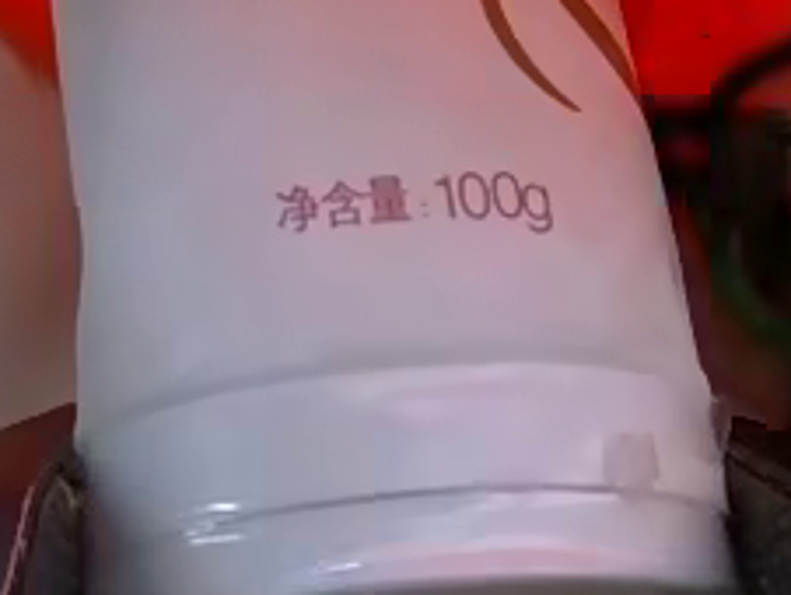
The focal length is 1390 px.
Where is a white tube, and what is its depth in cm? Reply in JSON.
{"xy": [348, 166], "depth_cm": 8.3}
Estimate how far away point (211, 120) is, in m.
0.088
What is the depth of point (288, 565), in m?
0.074
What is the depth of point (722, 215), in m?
0.113
